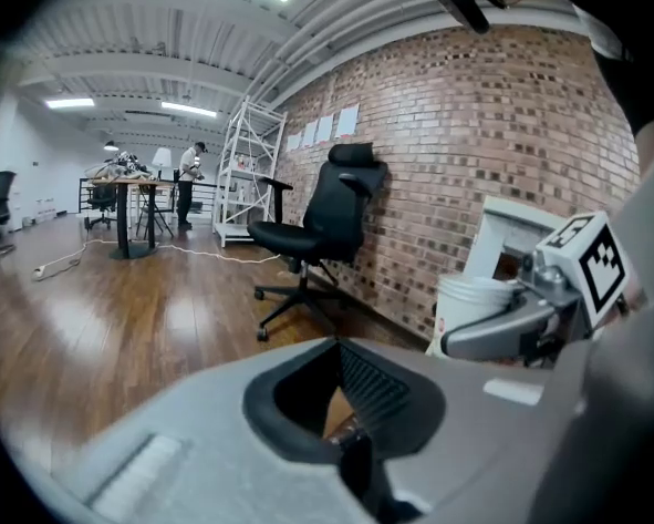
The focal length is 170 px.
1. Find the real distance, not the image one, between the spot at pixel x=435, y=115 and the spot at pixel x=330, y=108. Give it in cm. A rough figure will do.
103 centimeters
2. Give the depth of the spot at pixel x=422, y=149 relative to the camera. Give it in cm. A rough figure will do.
76 centimeters
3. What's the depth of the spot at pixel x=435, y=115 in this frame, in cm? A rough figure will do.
65 centimeters
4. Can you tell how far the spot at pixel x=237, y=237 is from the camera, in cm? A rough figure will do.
198 centimeters
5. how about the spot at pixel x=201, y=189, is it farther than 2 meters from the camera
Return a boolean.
True
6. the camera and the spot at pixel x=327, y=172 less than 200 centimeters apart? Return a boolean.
True
